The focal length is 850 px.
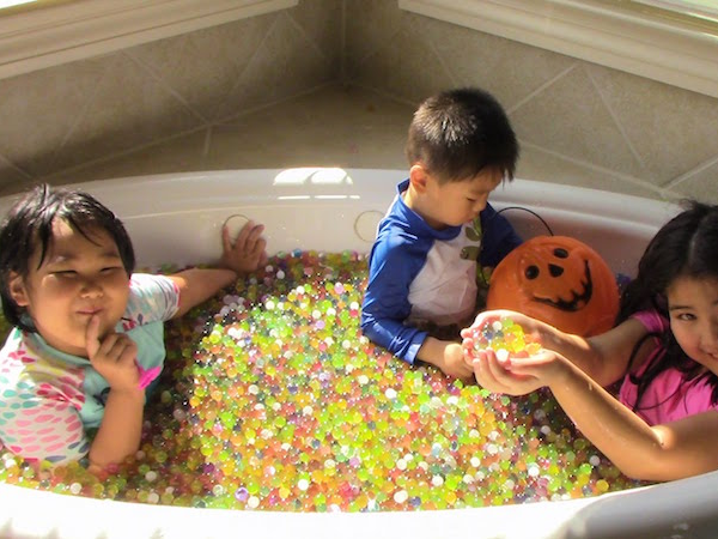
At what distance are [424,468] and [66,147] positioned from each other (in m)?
1.04

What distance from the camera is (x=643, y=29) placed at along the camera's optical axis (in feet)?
5.37

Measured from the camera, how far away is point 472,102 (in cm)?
132

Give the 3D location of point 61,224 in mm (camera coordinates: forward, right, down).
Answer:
(1145, -397, -60)

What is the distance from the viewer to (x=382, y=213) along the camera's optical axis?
1595 millimetres

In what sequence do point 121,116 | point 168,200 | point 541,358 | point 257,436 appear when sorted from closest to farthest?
point 541,358
point 257,436
point 168,200
point 121,116

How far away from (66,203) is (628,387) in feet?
2.80

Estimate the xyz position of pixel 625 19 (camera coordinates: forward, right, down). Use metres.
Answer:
(1.65, 0.52, -0.49)

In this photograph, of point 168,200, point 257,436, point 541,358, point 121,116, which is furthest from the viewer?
point 121,116

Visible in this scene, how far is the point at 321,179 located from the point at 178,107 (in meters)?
0.51

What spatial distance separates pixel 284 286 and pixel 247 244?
0.11 m

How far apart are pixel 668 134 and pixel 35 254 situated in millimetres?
1246

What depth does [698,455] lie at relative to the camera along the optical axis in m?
1.04

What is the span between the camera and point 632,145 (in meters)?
1.79

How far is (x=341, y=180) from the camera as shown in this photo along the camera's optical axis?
1.61 m

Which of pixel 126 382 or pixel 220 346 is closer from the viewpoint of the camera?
pixel 126 382

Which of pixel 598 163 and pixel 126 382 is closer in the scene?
pixel 126 382

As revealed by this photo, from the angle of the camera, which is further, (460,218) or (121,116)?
(121,116)

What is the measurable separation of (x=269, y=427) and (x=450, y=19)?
1.11 metres

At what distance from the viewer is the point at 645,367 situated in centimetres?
127

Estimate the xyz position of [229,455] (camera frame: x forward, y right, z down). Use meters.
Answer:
(1.25, -0.19, 0.27)

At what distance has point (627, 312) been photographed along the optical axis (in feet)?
4.51

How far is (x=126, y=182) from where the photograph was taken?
1561 millimetres
